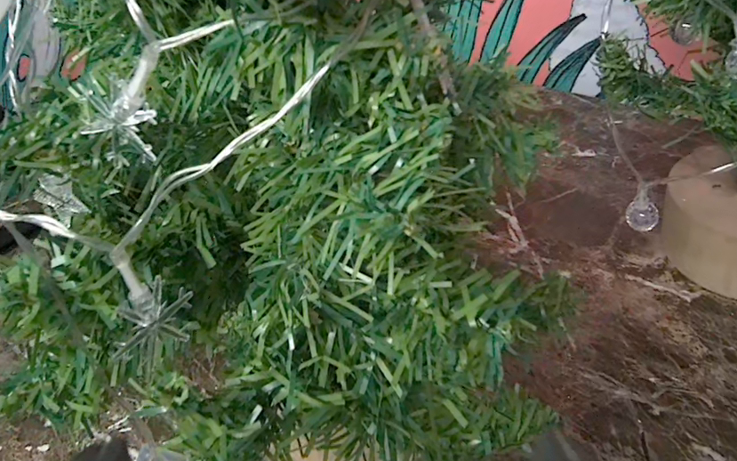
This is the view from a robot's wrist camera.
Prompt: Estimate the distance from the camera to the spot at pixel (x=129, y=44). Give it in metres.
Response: 0.185 m or so.

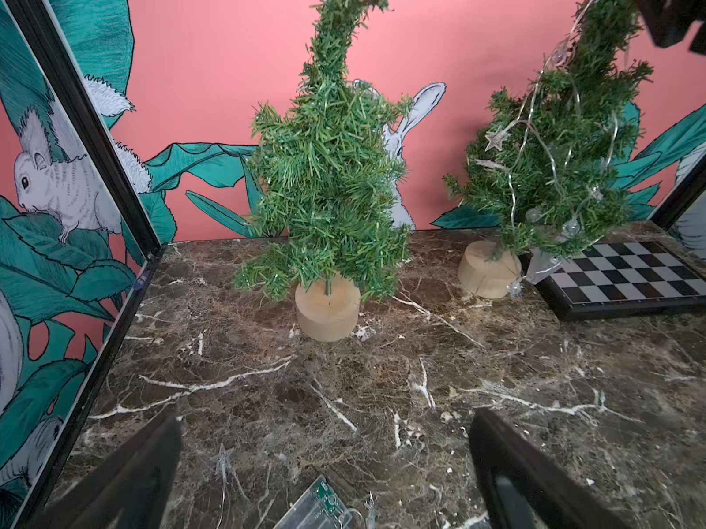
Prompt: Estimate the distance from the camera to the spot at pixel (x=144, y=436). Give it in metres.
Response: 0.076 m or so.

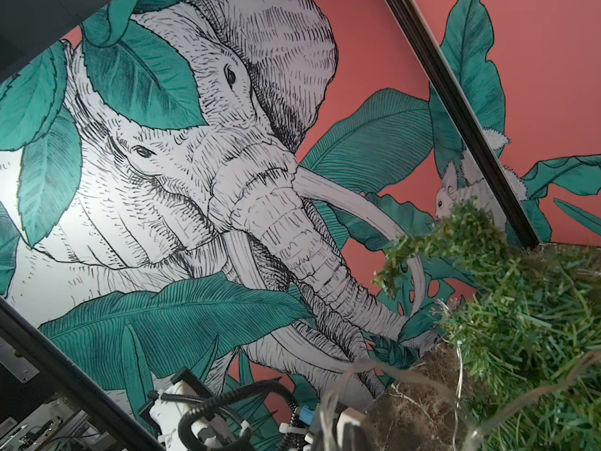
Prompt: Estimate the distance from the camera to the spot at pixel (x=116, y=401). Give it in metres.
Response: 0.696 m or so.

